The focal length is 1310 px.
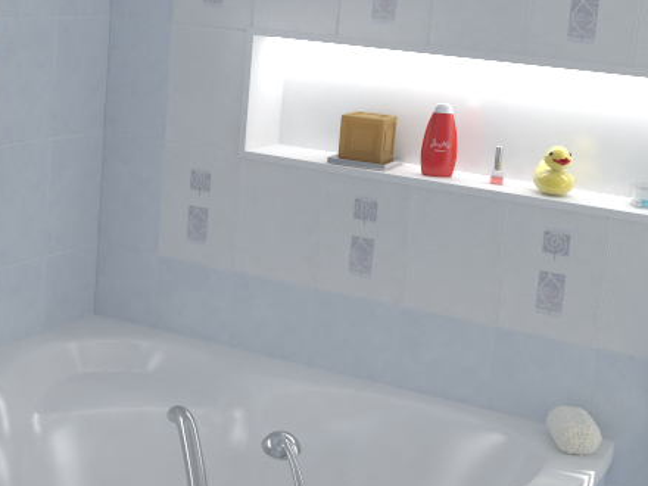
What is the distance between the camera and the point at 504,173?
136 inches

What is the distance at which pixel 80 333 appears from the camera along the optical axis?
367 centimetres

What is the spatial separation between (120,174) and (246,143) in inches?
17.1

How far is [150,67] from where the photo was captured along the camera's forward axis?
365 centimetres

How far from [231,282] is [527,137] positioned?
90 cm

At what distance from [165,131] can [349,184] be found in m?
0.58

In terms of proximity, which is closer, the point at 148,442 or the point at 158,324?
the point at 148,442

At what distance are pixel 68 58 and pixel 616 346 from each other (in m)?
1.62

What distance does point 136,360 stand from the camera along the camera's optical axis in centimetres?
367

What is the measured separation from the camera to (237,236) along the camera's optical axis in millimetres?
3613

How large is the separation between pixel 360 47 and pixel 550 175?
26.5 inches

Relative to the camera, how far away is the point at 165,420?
3.40m

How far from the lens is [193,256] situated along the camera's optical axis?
145 inches

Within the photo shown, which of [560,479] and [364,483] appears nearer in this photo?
[560,479]

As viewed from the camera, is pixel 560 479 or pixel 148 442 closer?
pixel 560 479

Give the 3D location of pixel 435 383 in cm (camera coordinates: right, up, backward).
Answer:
(28, -36, -342)

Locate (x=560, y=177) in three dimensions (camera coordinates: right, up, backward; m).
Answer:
(0.57, 0.16, -3.23)

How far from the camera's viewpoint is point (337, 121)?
363 centimetres

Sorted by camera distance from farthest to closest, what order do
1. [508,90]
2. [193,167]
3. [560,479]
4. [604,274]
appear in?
[193,167] → [508,90] → [604,274] → [560,479]

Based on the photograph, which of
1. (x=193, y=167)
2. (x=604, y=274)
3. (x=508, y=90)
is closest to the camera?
(x=604, y=274)

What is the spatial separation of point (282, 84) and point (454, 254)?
29.0 inches

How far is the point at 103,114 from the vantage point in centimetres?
374

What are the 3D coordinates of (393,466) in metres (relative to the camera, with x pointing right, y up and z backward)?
(0.17, -0.56, -3.36)
